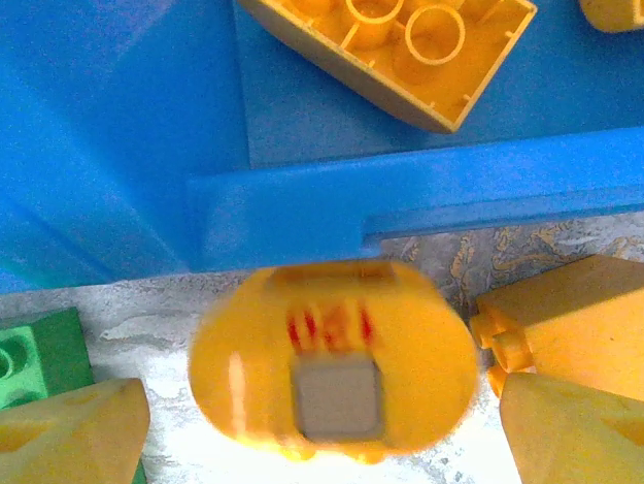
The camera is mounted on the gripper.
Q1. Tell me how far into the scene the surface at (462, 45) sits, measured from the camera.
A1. 9.5 cm

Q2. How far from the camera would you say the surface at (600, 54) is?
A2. 10.9 cm

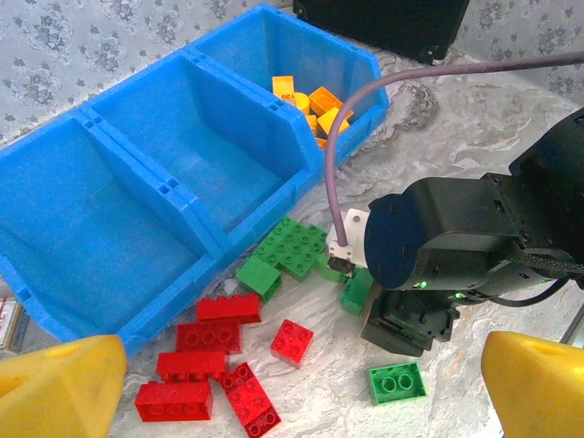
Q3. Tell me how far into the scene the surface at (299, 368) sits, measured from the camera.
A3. 35.9 cm

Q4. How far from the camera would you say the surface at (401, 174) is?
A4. 49.4 cm

